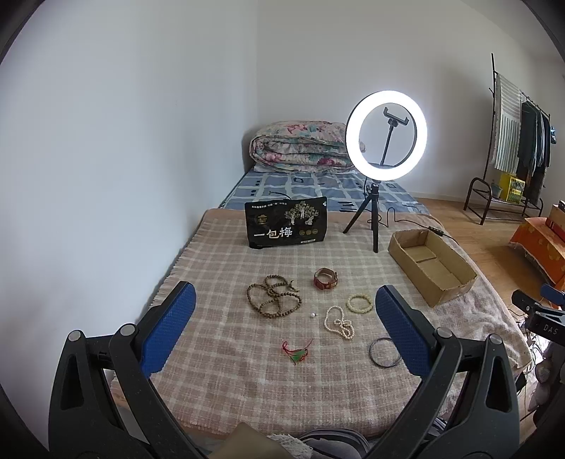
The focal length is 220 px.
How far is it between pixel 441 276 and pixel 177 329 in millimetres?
645

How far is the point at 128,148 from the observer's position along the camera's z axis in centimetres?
35.1

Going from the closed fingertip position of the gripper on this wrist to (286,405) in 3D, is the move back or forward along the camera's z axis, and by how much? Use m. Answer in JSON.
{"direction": "forward", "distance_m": 0.125}

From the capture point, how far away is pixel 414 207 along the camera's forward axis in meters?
0.93

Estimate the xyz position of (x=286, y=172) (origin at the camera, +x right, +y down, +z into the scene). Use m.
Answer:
(0.022, -0.326, 1.380)

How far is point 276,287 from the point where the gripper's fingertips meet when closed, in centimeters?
38.7

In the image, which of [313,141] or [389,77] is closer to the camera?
[313,141]

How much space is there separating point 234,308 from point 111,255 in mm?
283

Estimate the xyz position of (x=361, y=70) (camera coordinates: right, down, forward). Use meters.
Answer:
(0.644, -1.249, 1.375)

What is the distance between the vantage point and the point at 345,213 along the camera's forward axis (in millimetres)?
830

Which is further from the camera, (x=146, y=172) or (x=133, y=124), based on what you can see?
(x=146, y=172)

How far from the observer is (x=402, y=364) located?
0.30 meters

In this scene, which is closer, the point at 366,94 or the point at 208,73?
the point at 208,73

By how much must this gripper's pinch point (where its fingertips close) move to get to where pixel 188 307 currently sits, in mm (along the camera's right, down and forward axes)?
(-48, 9, -33)

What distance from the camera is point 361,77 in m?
1.41

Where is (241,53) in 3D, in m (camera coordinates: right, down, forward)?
(-0.250, -1.006, 0.991)

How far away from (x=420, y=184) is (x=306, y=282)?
1.93 metres

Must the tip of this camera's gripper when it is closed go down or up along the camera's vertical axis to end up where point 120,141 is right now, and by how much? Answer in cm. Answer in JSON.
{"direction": "up", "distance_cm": 19.8}

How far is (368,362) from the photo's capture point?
31.6cm

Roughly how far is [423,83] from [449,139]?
61.5 cm

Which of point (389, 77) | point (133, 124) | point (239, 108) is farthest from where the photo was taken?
point (389, 77)

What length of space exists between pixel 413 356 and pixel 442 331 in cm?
1.6

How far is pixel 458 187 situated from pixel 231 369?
256.3 centimetres

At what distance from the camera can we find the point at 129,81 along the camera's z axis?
0.29m

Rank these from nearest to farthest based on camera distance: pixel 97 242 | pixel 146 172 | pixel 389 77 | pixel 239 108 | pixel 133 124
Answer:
pixel 97 242 → pixel 133 124 → pixel 146 172 → pixel 239 108 → pixel 389 77

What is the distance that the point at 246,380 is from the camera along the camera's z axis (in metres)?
0.30

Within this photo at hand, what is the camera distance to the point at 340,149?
1300mm
